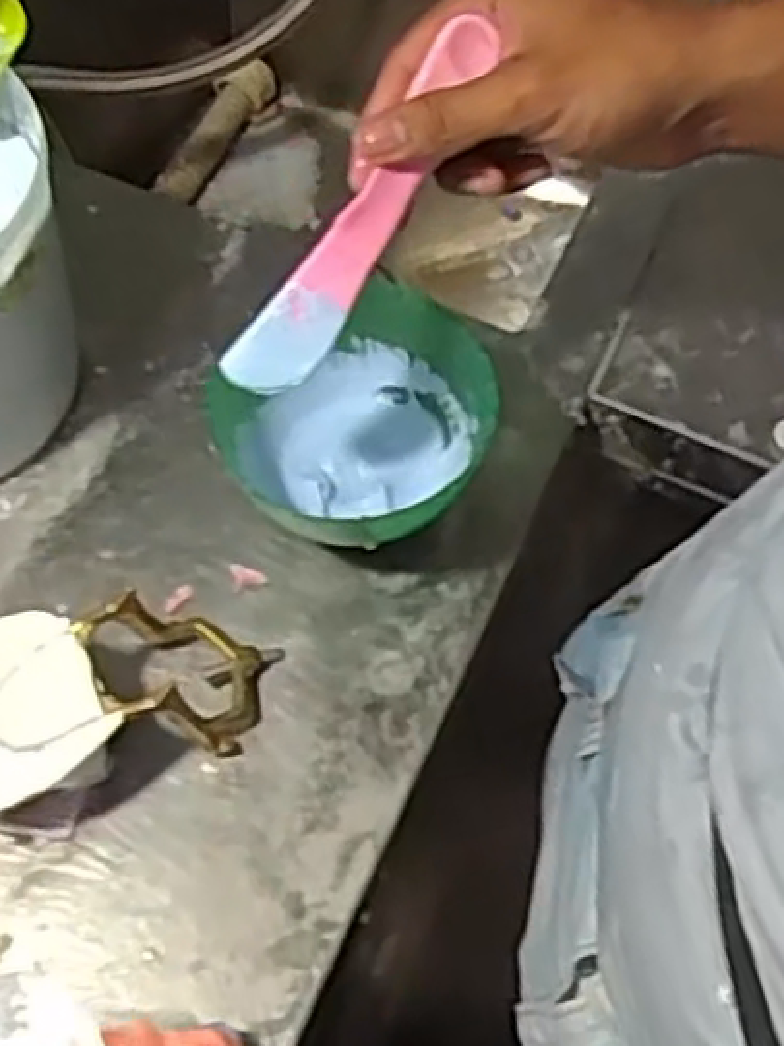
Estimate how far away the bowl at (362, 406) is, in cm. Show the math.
Endpoints: (241, 489), (487, 349)
Actual size ~ 12.6 cm
Apparent size = sqrt((487 - 241)**2 + (489 - 349)**2) = 283 px
Focal length ~ 1240 px
Depth = focal length * actual size / apparent size = 1240 * 12.6 / 283 = 55.2 cm
